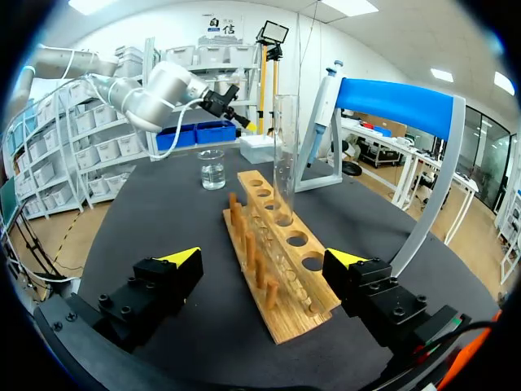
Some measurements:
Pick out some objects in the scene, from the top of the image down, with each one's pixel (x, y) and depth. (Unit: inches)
white storage bin: [212, 54], 50.3 in
white storage bin: [239, 54], 53.5 in
white storage bin: [182, 56], 45.2 in
white workbench: [349, 126], 70.7 in
blue plastic bin: [221, 130], 63.9 in
glass beaker: [286, 135], 5.0 in
blue plastic bin: [164, 139], 57.8 in
white storage bin: [128, 145], 53.1 in
glass beaker: [212, 171], 15.1 in
wooden test tube rack: [291, 299], 6.4 in

